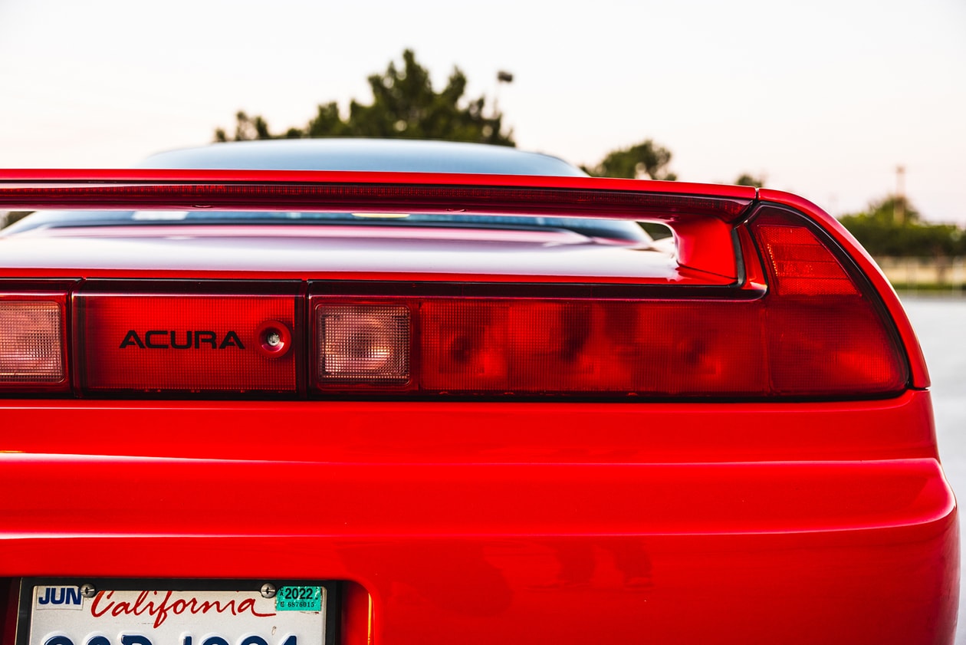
Estimate the camera's range to the car roof seen at [365, 158]. [m]
2.88 metres.
what length is the car roof seen at [365, 158]
[m]
1.08 metres.
